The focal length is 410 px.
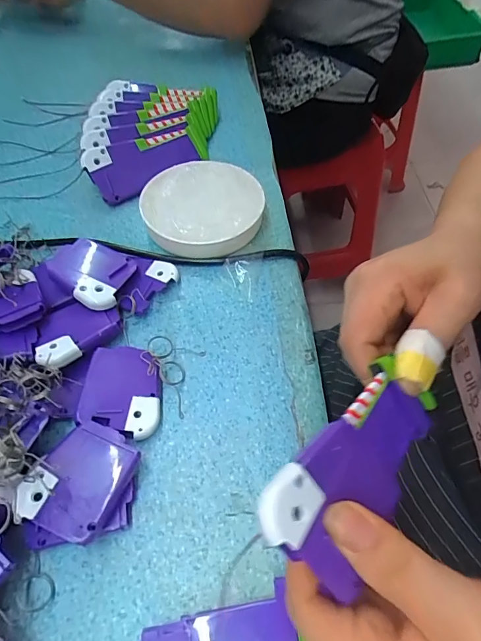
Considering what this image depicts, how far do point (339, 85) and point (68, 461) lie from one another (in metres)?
0.718

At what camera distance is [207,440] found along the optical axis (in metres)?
0.271

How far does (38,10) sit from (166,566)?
76.3cm

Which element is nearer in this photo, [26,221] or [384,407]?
[384,407]

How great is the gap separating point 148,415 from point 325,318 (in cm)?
97.7

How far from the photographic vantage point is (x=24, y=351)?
0.281 meters

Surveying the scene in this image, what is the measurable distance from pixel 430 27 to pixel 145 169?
3.586ft

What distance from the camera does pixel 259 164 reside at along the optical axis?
0.421 meters

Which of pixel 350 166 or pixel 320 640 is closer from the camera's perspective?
pixel 320 640

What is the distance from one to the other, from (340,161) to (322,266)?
0.917 ft

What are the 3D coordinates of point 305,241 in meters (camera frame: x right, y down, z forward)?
(0.215, -0.261, 1.361)

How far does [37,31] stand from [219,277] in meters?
0.516

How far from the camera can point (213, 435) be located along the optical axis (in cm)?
27.2

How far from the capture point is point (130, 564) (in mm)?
233

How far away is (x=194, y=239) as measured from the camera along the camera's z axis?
330 millimetres

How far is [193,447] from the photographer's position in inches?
10.57

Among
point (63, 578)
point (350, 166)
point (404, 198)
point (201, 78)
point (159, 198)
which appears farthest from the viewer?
point (404, 198)

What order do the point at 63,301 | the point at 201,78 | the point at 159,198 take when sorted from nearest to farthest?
1. the point at 63,301
2. the point at 159,198
3. the point at 201,78

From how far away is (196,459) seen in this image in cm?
26.4

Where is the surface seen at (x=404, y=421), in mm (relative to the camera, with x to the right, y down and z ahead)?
(84, 52, 211)

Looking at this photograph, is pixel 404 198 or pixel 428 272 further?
pixel 404 198

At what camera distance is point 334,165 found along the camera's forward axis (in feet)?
2.830

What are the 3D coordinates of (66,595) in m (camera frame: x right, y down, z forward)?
(-0.096, 0.151, 0.226)
